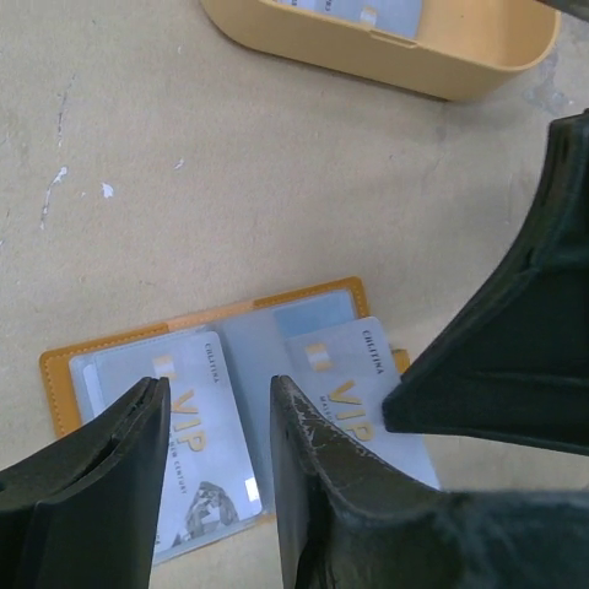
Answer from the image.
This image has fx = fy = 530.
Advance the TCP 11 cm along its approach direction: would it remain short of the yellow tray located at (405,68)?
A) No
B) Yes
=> B) Yes
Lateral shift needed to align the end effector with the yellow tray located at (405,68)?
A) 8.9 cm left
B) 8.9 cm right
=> B) 8.9 cm right
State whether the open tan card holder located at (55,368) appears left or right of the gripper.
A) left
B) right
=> A) left
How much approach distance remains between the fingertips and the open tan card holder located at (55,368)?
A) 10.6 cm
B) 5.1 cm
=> B) 5.1 cm
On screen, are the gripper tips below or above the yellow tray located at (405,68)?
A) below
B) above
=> A) below
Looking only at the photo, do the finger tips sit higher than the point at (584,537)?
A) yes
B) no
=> A) yes
